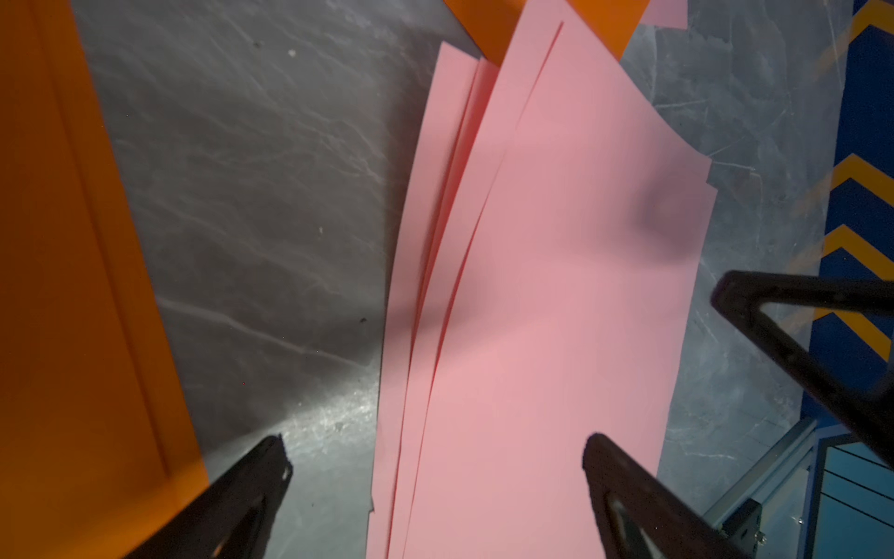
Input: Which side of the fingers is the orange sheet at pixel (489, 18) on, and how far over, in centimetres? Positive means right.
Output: 2
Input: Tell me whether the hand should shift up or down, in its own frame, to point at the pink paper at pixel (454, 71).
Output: up
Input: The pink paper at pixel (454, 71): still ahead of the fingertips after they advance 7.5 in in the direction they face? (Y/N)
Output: N
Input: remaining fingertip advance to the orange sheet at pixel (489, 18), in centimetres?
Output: 10
